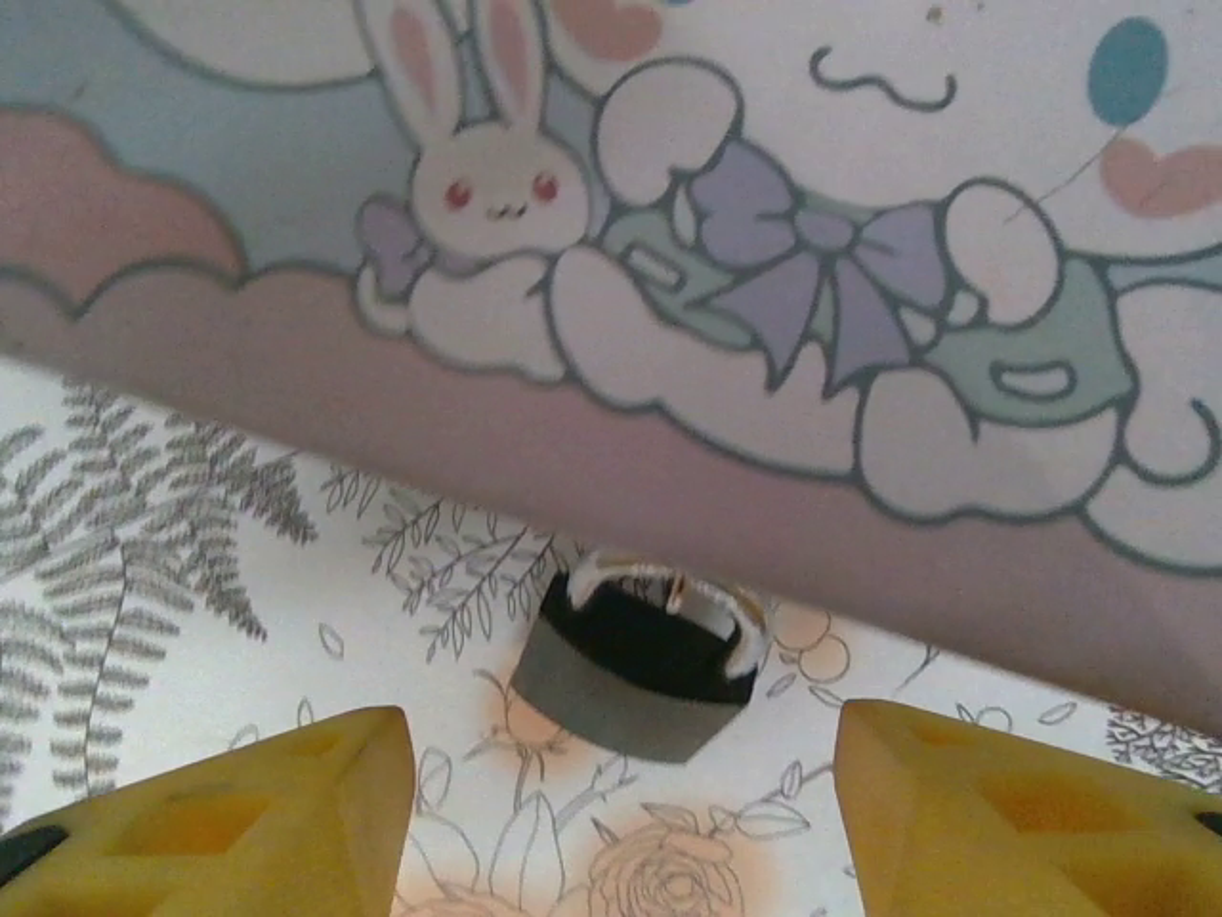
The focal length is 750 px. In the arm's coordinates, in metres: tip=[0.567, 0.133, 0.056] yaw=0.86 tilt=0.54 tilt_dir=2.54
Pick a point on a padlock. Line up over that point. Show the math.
Padlock: at (625, 673)
Where the gripper would land: (634, 698)
Offset right in the image ≈ -0.002 m
Offset up in the image ≈ 0.004 m
Image right, in the arm's axes = (cos(yaw), sin(yaw)) = (cos(0.86), sin(0.86)) = (0.652, 0.758)
Image up, in the arm's axes = (-sin(yaw), cos(yaw)) = (-0.758, 0.652)
Move = offset right × image right + offset up × image up = -0.002 × (0.652, 0.758) + 0.004 × (-0.758, 0.652) = (-0.004, 0.001) m
Target = tip + move = (0.567, 0.133) + (-0.004, 0.001) = (0.563, 0.134) m
Length of the move = √((-0.004)² + 0.001²) = 0.004 m
Already lined up (within 0.02 m)? 0.004 < 0.02, so yes
